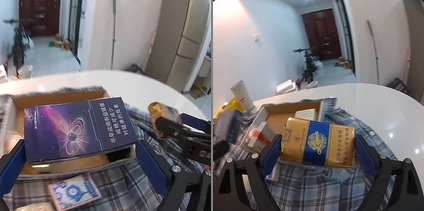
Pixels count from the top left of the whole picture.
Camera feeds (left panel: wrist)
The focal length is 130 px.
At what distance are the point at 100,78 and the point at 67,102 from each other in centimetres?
20.8

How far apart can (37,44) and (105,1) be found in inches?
93.96

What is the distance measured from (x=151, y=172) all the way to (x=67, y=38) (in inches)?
126.78

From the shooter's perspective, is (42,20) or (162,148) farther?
(42,20)

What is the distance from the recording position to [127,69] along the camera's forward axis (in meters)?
1.801

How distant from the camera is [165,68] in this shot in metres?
1.616

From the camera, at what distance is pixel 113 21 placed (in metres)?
1.278

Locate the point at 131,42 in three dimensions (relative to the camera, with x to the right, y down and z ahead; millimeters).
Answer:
(362, -806, 1559)

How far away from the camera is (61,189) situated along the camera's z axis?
0.165 meters

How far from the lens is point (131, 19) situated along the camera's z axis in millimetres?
1337

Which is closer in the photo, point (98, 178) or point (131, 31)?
point (98, 178)

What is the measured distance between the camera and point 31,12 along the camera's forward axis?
2584 mm

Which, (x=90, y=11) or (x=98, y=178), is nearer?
(x=98, y=178)

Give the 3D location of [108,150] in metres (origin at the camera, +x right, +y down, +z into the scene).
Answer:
(0.003, 0.036, 0.103)

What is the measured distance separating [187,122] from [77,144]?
0.674 ft

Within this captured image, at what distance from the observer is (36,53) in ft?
7.700

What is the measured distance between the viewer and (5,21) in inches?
43.23
